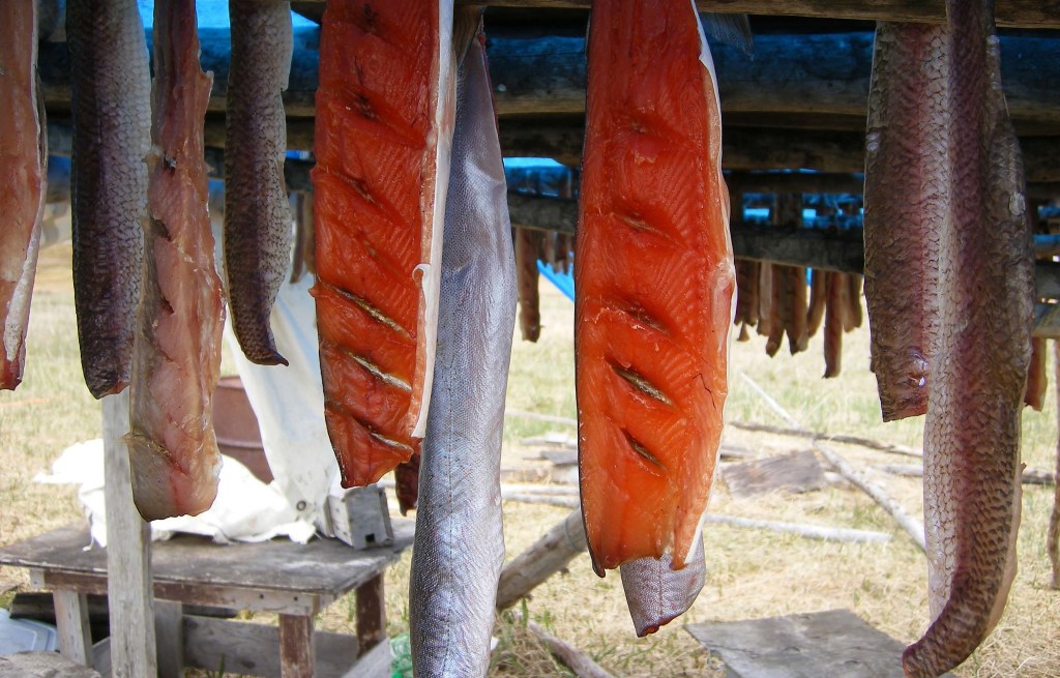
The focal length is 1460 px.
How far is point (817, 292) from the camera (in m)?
3.006
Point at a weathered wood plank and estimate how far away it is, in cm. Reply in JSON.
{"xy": [541, 559], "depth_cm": 339.2}
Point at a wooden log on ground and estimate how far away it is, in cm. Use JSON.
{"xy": [850, 473], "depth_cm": 499.7}
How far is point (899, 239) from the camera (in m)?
1.694
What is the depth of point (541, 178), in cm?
309.6
